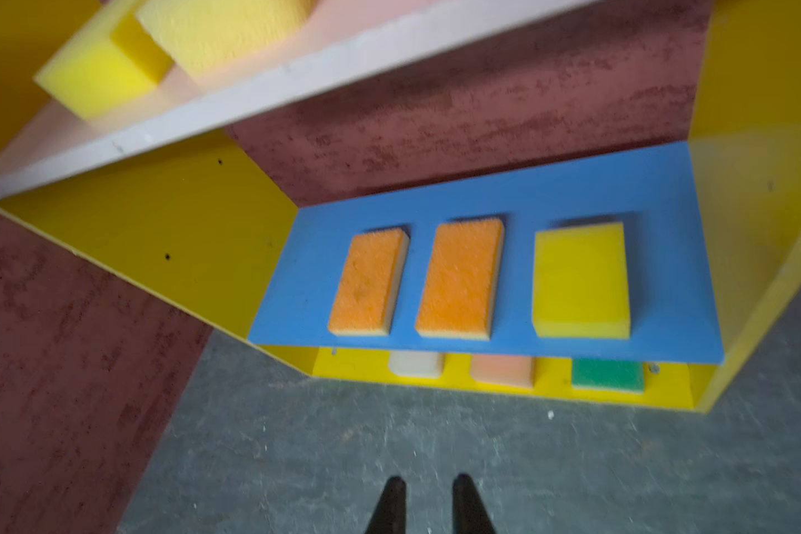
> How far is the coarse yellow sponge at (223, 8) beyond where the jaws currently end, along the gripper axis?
0.109 m
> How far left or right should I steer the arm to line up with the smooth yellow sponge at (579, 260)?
right 0.131 m
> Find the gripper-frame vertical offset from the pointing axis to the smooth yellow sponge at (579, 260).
down 0.033 m
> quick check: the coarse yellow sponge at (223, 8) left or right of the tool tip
left
